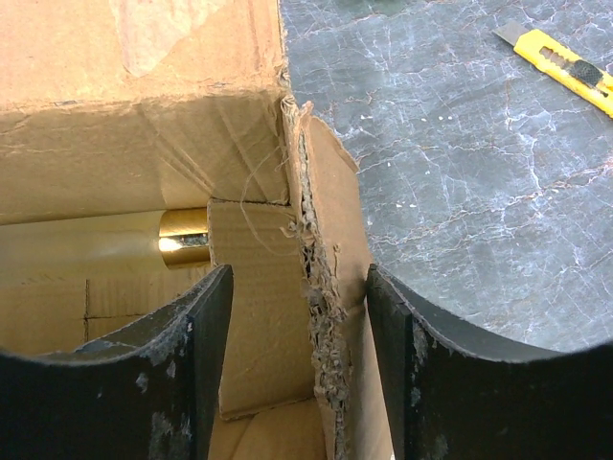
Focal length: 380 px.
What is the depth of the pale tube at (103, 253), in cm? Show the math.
True size ≈ 3.9 cm
Edge pixels: (100, 217), (105, 275)
Apparent size = √((105 − 100)² + (275 − 217)²) = 58 px
Distance from the camera = focal length × true size ÷ apparent size = 380 × 3.9 ÷ 58 = 25.6 cm
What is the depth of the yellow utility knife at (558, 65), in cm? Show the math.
True size ≈ 2.3 cm
Edge pixels: (551, 76), (569, 50)
Apparent size = √((569 − 551)² + (76 − 50)²) = 32 px
Distance from the camera = focal length × true size ÷ apparent size = 380 × 2.3 ÷ 32 = 27.3 cm
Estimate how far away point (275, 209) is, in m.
0.23
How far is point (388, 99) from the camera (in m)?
0.29
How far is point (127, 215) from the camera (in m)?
0.25
